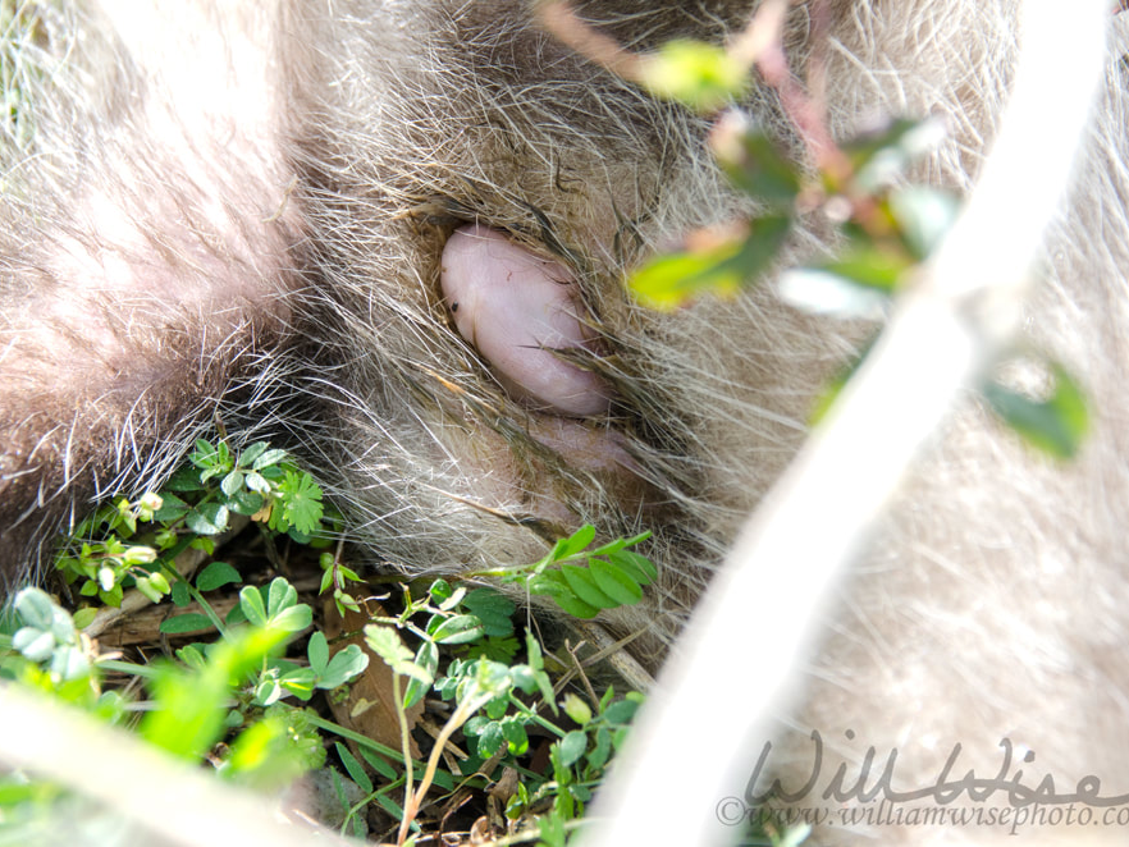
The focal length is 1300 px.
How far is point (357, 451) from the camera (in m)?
0.263
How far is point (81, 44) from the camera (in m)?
0.276
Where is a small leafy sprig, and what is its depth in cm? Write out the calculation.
Location: (188, 523)
Opposite edges: (65, 577), (309, 475)
Size in the image = √((309 - 65)² + (577 - 475)²) = 264 px
Physical size ≈ 5.0 cm
Depth = focal length × physical size / size in the image = 1300 × 5.0 / 264 = 24.6 cm
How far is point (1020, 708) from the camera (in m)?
0.191
